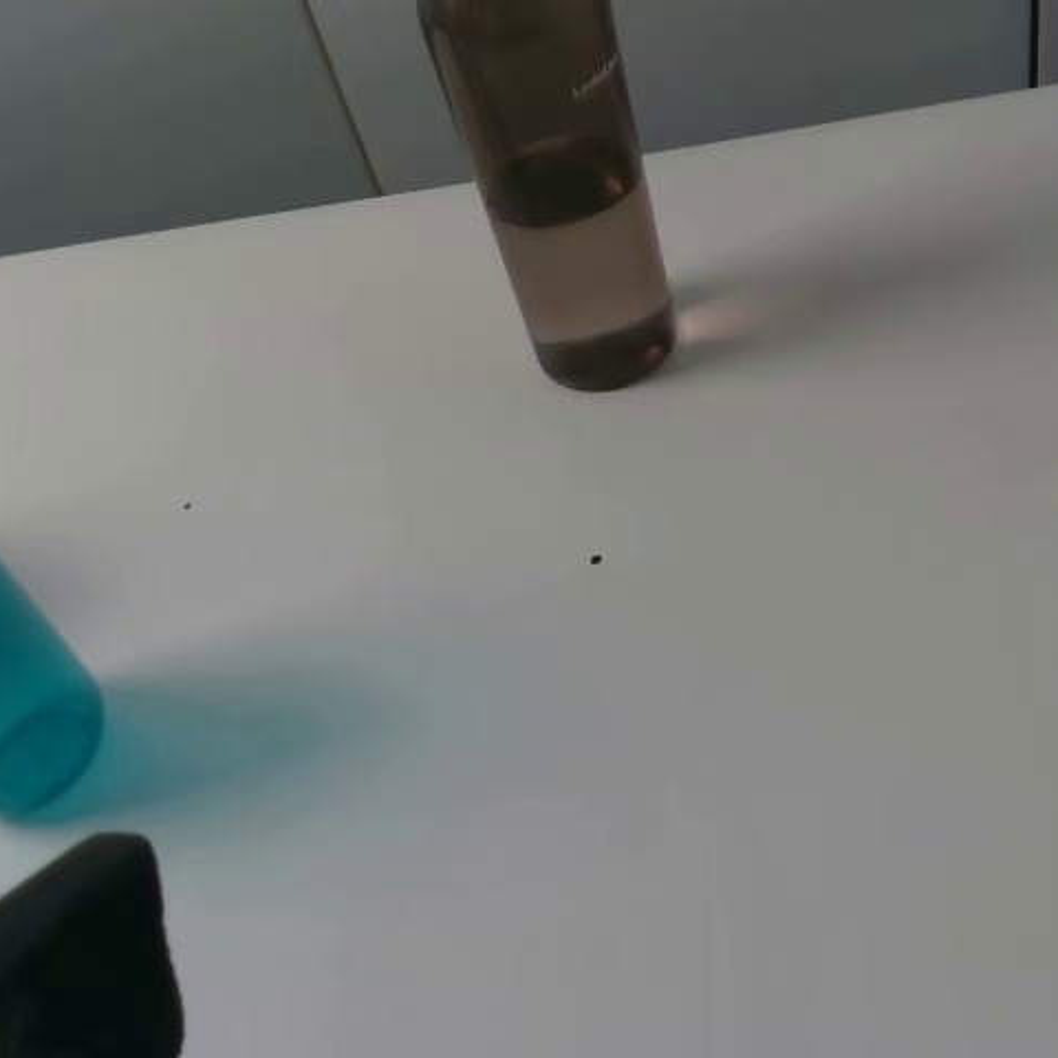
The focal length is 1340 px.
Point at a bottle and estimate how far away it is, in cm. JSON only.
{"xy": [527, 67], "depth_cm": 46.9}
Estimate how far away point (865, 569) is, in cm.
48.5
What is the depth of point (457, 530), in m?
0.534
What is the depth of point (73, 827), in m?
0.470
